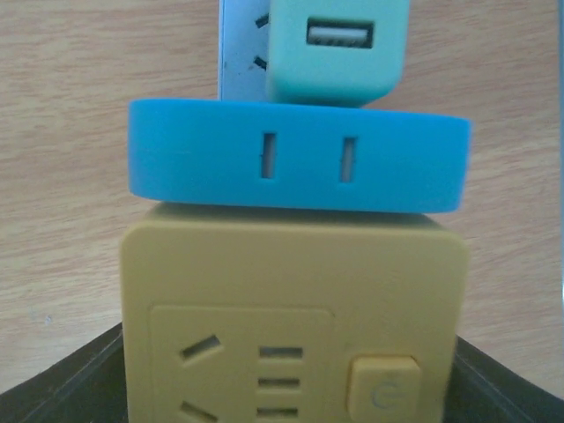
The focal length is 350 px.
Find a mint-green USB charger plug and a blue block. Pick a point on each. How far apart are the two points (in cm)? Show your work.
Mint-green USB charger plug: at (336, 50), depth ~ 6.0 cm
Blue block: at (195, 153), depth ~ 5.1 cm
Offset in the image plane ~ 3.0 cm
Depth offset = 6.0 - 5.1 = 0.9 cm
Straight-line distance = sqrt(offset in the image plane**2 + depth offset**2) = sqrt(3.0**2 + 0.9**2) = 3.1 cm
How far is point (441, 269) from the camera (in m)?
0.054
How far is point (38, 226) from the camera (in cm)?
14.1
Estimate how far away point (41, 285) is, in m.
0.146
